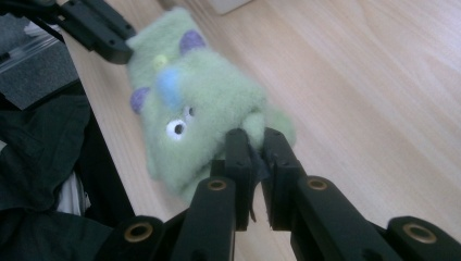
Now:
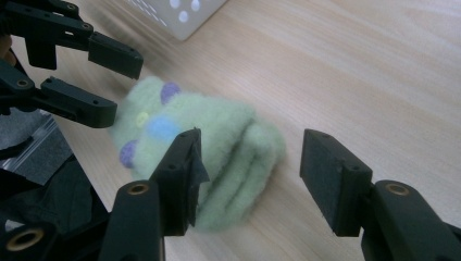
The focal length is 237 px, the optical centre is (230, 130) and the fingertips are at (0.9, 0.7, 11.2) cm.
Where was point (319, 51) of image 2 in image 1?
[343, 67]
